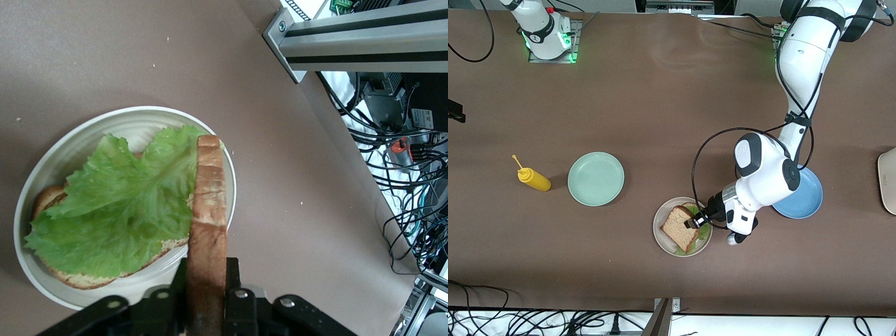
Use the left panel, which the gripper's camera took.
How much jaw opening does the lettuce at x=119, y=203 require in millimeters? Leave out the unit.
91
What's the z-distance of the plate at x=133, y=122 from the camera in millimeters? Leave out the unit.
230
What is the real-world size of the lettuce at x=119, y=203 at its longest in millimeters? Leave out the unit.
155
